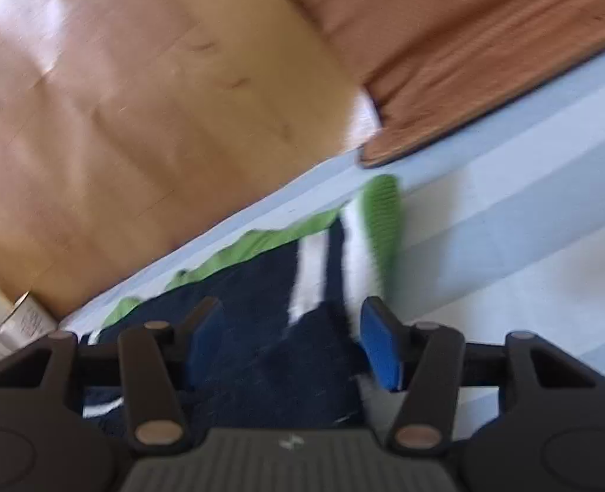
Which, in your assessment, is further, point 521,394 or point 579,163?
point 579,163

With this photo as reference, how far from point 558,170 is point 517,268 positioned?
0.075 m

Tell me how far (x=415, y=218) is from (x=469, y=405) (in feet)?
0.504

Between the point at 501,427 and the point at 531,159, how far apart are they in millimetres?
236

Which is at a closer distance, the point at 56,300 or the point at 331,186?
the point at 331,186

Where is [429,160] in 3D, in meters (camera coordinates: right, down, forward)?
(0.101, -0.066, 0.334)

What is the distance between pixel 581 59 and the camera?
10.77 inches

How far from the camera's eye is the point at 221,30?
421 millimetres

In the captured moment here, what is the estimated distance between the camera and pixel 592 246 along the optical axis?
0.172 meters

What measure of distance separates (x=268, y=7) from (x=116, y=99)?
22.4 cm

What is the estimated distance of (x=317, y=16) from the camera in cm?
40.7

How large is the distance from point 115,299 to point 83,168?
20.1 cm

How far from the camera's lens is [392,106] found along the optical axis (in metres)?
0.449

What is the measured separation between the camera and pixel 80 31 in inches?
16.99

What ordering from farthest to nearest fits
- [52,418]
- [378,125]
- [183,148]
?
[183,148]
[378,125]
[52,418]

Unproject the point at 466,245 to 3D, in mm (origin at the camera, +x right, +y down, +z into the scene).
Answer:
(93, 1, 237)

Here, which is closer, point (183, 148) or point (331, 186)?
point (331, 186)

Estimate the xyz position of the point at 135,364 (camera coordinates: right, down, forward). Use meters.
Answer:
(-0.031, 0.023, 0.077)

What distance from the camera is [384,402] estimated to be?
0.180 meters

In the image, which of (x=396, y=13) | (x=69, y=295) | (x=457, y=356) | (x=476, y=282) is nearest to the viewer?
(x=457, y=356)

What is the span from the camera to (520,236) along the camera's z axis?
212 mm

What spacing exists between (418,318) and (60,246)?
605mm

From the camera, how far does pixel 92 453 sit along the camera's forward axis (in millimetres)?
51
